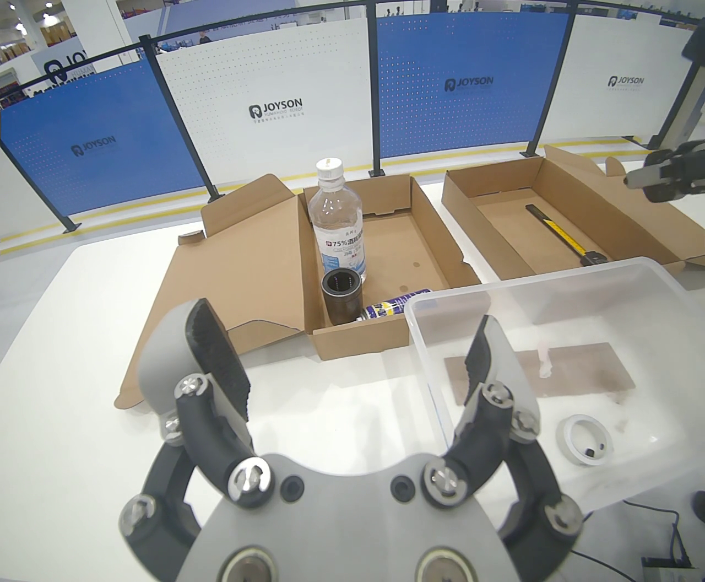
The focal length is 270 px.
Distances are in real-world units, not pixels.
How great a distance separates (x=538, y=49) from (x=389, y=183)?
247.6 cm

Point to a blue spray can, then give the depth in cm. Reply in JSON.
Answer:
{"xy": [389, 307], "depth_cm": 33.0}

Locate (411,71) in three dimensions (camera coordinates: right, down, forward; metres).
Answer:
(0.470, -1.686, 1.847)

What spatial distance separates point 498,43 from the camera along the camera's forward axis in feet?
5.687

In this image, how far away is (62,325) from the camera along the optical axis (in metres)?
0.423

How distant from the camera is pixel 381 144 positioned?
2.224 metres

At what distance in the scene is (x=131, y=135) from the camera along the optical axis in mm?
1921

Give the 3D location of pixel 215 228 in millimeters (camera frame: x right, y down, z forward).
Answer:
(-259, -145, 510)

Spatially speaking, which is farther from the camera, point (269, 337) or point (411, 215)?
point (411, 215)

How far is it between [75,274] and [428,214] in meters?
0.704

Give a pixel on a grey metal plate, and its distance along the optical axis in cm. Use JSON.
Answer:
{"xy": [341, 529], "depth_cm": 5.4}

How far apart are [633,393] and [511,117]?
2.718 meters

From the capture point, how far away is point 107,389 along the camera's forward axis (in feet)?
1.119

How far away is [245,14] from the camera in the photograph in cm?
156.7

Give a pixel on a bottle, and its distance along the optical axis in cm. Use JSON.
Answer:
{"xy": [337, 232], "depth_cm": 32.2}

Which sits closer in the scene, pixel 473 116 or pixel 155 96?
pixel 155 96

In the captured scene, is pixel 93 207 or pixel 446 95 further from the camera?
pixel 93 207

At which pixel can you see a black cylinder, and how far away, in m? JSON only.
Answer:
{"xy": [341, 298], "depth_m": 0.317}

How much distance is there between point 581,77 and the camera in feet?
6.221

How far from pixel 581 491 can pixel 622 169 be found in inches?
27.90

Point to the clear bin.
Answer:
(551, 282)

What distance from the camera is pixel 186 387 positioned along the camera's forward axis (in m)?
0.084
